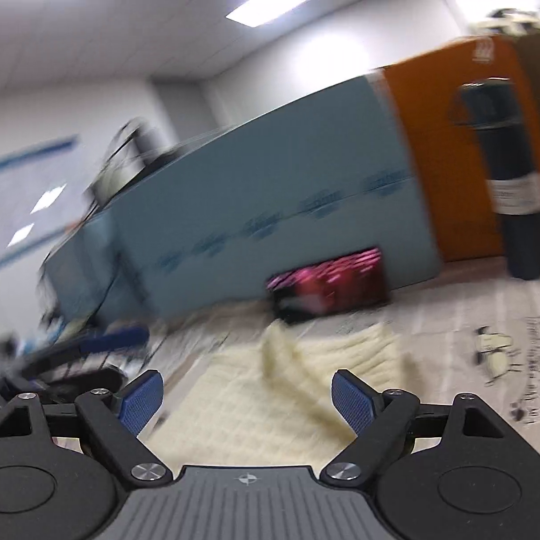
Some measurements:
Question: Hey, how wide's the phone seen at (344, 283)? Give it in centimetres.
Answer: roughly 6.9 centimetres

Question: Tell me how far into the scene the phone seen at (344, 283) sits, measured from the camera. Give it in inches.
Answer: It's 16.3 inches away.

